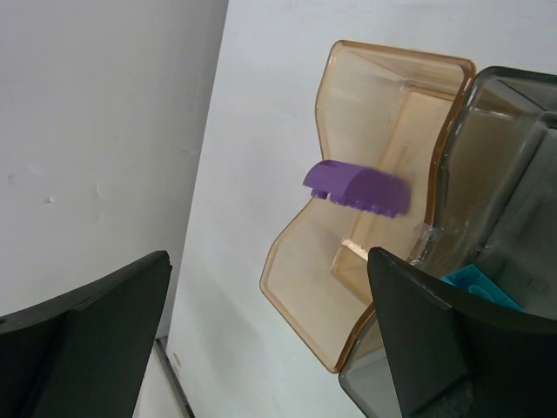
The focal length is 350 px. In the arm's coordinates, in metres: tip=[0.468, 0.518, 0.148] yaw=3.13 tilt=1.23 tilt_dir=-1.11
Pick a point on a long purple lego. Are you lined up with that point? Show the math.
Long purple lego: pixel (360, 187)
Where the gripper would land if lowered straight down: (408, 254)
Gap right in the picture ≈ 0.009 m, after correcting for the viewing angle (in raw pixels, the point is left of the landing spot)
Gap up in the picture ≈ 0.035 m
Picture right, in the arm's axes = (cos(yaw), sin(yaw)) = (cos(3.13), sin(3.13)) = (-1.000, 0.012)
Picture up, in the arm's axes = (-sin(yaw), cos(yaw)) = (-0.012, -1.000)
Move = gap right * picture right + gap up * picture up = 0.009 * (-1.000, 0.012) + 0.035 * (-0.012, -1.000) = (-0.009, -0.035) m
New position = tip + move = (0.468, 0.518) + (-0.009, -0.035) = (0.459, 0.483) m
Length of the move = sqrt((-0.009)^2 + (-0.035)^2) = 0.036 m
Lined up (within 0.02 m)? 0.036 >= 0.02, so no
